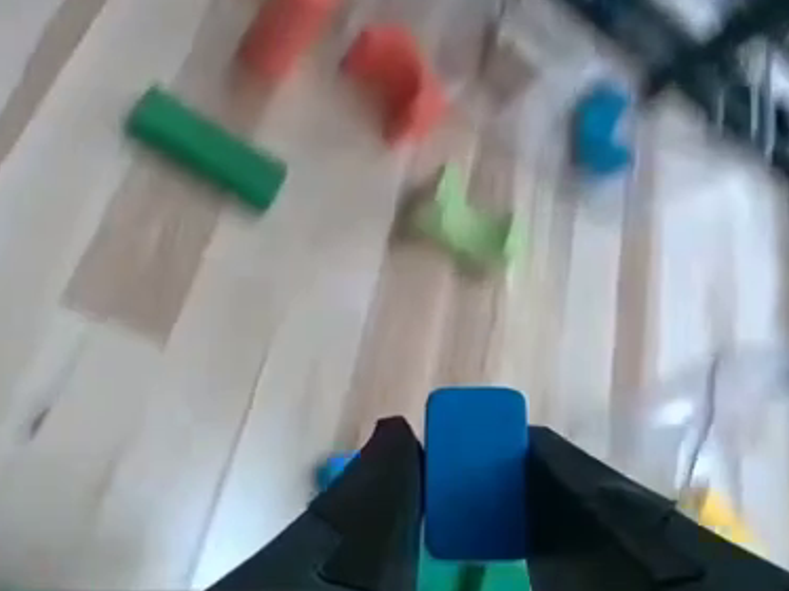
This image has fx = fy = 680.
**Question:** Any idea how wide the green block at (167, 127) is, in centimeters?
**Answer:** 2.6 cm.

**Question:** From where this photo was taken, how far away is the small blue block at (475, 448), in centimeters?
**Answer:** 9.8 cm.

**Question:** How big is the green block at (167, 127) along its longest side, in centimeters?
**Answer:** 7.4 cm.

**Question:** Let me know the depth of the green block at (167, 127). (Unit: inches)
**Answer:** 12.3 in.

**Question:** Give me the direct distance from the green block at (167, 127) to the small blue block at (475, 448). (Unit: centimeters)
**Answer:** 27.1 cm.

